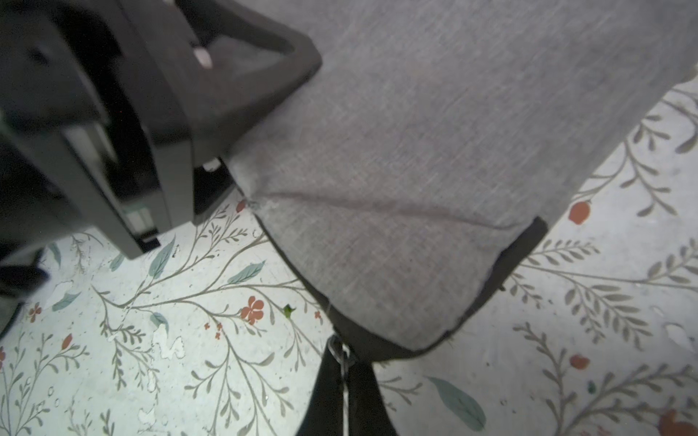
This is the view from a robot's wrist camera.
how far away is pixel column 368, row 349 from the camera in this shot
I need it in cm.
8.3 centimeters.
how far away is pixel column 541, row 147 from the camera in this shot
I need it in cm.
8.4 centimeters.
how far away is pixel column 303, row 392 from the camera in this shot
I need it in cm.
12.9 centimeters.
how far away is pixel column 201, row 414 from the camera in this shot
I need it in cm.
14.1 centimeters.
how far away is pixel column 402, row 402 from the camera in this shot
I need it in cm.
11.5 centimeters.
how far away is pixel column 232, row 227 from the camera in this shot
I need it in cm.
17.0 centimeters.
